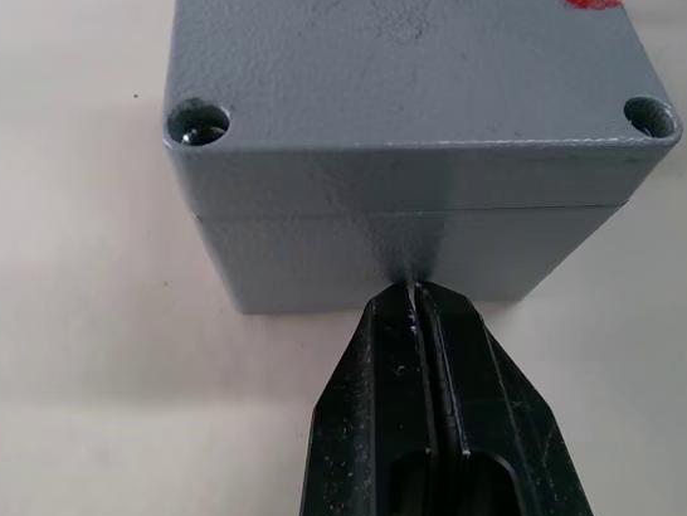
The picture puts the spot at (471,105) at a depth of 6.5 centimeters.
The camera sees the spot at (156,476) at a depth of 10.0 centimeters.
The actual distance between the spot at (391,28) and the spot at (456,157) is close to 2.3 centimeters.
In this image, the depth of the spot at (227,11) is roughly 7.1 centimeters.
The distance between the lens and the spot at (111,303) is 11.4 centimeters.
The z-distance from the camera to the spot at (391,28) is 7.1 centimeters.
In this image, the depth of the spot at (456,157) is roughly 6.4 centimeters.
